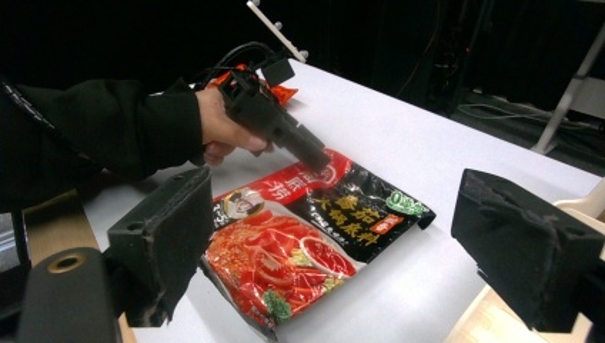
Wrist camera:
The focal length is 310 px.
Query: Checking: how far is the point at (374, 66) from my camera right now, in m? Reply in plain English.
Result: From where the picture was taken, the point at (374, 66) is about 1.553 meters away.
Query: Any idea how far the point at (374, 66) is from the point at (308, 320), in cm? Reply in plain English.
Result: The segment joining the point at (374, 66) and the point at (308, 320) has a length of 150.6 centimeters.
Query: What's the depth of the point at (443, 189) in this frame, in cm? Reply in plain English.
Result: The point at (443, 189) is at a depth of 36.3 centimeters.
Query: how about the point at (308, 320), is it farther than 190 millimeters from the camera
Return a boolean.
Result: True
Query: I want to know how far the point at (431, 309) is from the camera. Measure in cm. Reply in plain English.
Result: From where the picture was taken, the point at (431, 309) is about 24.5 centimeters away.
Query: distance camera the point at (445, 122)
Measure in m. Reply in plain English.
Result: The point at (445, 122) sits 0.496 meters from the camera.
